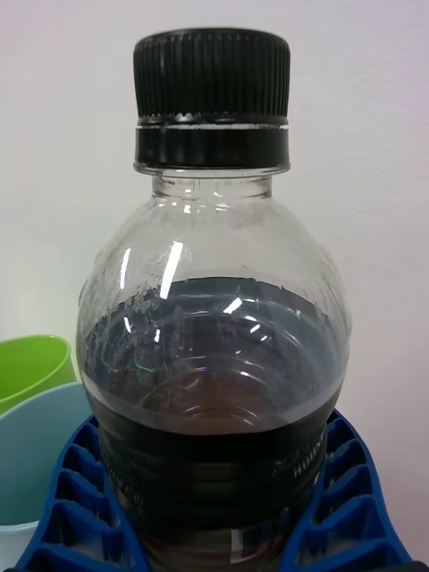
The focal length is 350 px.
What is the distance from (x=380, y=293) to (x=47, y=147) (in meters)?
0.413

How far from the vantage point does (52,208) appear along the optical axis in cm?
46.8

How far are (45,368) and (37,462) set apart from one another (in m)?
0.166

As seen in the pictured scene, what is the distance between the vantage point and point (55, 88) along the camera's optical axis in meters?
0.392

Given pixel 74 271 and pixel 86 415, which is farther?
pixel 74 271

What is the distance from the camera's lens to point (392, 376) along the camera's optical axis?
335mm

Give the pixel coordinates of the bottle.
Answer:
(213,358)

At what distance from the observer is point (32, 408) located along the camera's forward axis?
14.21 inches

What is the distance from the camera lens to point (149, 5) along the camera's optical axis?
314mm

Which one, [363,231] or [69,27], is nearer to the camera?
[363,231]

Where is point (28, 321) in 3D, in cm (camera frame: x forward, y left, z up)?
(62.8, 32.9, -5.9)

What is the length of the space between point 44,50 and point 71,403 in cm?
38.8

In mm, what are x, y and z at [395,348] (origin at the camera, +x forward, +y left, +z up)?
(326, -172, -56)

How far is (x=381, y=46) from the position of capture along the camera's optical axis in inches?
10.04

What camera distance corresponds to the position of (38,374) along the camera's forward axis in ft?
1.688

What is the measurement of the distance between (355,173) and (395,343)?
0.159m

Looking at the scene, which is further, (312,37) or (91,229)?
(91,229)

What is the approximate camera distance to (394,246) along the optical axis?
29.8 cm
